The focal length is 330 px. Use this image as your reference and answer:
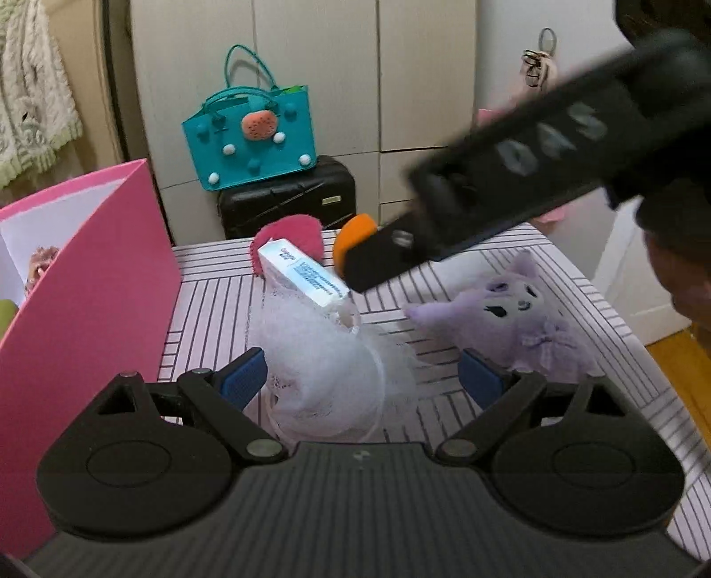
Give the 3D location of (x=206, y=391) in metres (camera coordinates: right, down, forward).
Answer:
(-0.041, 0.032, 0.080)

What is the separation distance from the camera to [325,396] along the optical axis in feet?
0.371

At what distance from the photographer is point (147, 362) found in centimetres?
16.6

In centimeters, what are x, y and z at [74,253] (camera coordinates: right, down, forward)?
(-12.4, -1.0, 10.5)

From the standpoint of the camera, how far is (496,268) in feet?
0.864

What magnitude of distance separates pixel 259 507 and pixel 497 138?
75mm

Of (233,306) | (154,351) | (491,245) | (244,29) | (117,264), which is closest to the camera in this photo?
(117,264)

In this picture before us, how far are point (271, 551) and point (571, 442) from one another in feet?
0.196

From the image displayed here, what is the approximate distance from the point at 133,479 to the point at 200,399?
3.5 centimetres

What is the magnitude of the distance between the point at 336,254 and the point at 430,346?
0.304 feet

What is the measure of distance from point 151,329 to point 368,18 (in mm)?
931

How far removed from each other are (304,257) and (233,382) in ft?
0.377

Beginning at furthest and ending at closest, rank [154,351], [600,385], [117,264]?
[154,351] > [117,264] > [600,385]

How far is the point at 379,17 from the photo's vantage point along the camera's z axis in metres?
0.717

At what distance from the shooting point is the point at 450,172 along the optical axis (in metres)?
0.063

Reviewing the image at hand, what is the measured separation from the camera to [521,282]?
0.620ft

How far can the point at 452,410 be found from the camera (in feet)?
0.533

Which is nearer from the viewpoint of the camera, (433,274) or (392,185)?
(433,274)

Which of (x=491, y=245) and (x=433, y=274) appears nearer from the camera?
(x=433, y=274)

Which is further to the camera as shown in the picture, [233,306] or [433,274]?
[433,274]

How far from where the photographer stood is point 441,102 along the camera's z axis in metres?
0.926

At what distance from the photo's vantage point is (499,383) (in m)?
0.094

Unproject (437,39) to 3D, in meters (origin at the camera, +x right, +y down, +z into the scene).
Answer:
(0.237, -0.710, 0.793)
